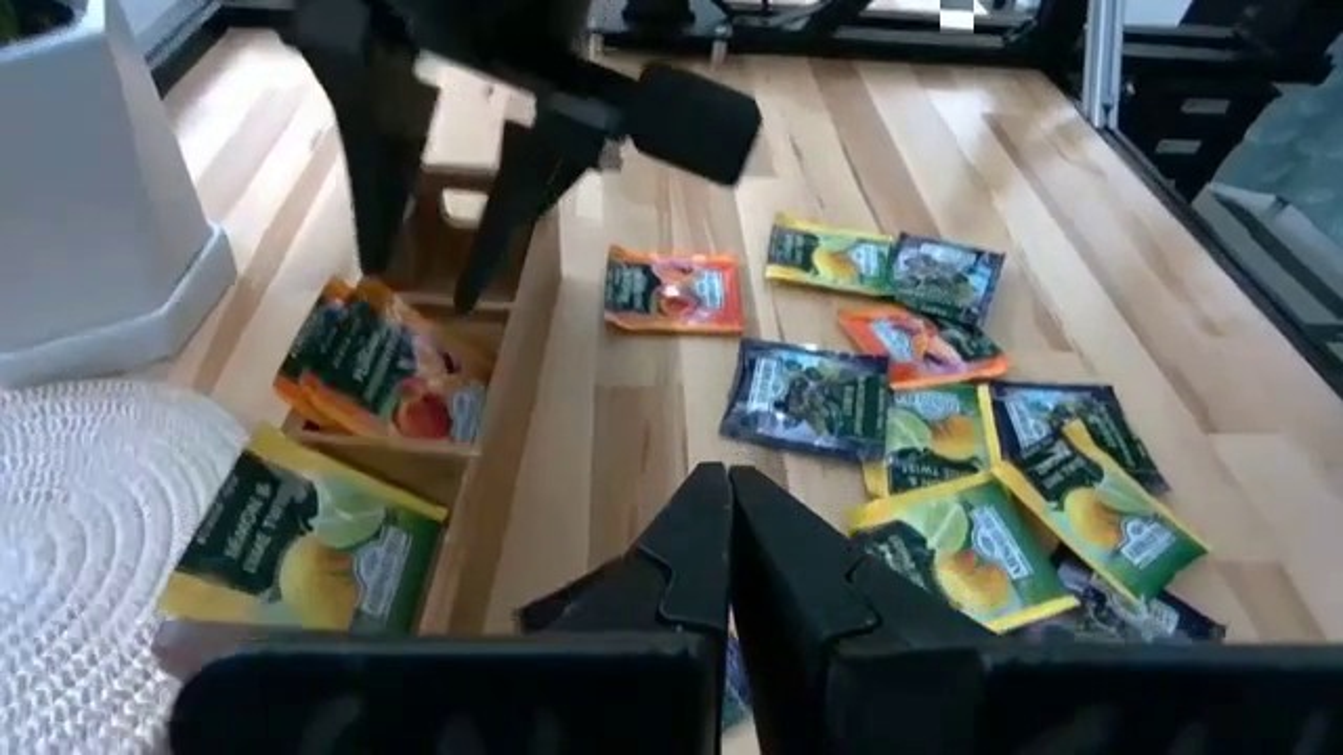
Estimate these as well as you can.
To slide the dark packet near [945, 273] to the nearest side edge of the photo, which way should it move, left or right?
right
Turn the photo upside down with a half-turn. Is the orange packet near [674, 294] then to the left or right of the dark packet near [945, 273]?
right
